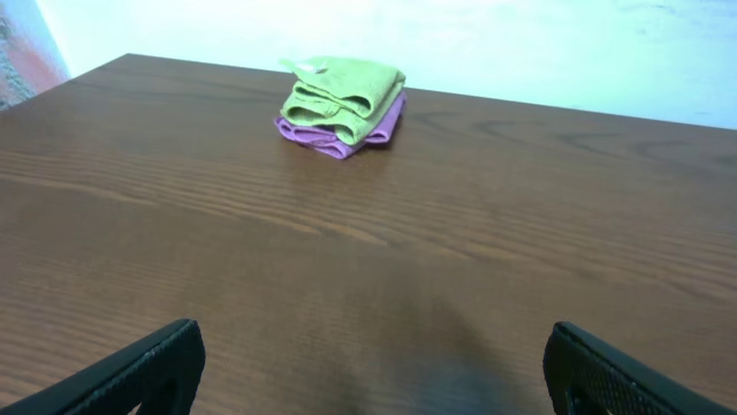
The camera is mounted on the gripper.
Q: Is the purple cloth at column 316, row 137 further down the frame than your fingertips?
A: No.
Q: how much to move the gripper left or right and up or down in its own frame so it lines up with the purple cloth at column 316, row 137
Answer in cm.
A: Left: 6.3 cm / down: 4.4 cm.
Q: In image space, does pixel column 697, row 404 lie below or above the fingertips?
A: Below.
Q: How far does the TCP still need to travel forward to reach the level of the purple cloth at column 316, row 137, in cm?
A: 34.9 cm.
